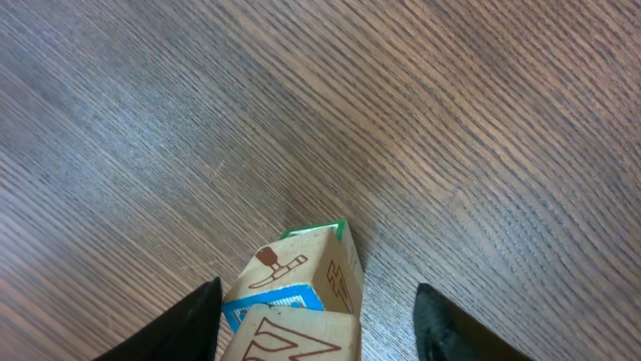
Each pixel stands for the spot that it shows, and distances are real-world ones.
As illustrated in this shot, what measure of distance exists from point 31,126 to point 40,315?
0.14m

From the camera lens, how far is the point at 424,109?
0.12 metres

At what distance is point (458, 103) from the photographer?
115 mm

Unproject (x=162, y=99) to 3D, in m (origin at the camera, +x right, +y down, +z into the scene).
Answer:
(-0.068, -0.035, 0.138)

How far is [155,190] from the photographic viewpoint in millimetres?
156

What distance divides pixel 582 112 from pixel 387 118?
2.50 inches

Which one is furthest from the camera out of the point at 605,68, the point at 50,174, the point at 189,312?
the point at 50,174

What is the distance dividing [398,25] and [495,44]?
0.106 ft

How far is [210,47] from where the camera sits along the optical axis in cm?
12.6

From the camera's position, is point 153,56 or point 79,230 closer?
point 153,56

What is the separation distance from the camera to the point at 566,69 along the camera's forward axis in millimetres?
105

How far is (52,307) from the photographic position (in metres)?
0.21

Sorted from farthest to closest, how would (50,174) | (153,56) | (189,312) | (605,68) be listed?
1. (50,174)
2. (153,56)
3. (605,68)
4. (189,312)

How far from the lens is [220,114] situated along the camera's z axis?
5.31 inches

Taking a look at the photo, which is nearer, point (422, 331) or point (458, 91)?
point (422, 331)

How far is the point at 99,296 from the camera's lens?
19.2 centimetres

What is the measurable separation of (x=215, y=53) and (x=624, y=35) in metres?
0.14

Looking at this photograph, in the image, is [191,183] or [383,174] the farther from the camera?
[191,183]

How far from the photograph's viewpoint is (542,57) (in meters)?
0.10

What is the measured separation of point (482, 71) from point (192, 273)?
160mm

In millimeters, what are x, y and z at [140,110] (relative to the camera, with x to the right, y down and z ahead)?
(-80, -31, 142)

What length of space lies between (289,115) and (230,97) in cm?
2.6

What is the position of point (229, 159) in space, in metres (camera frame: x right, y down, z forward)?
(-0.040, -0.009, 0.141)
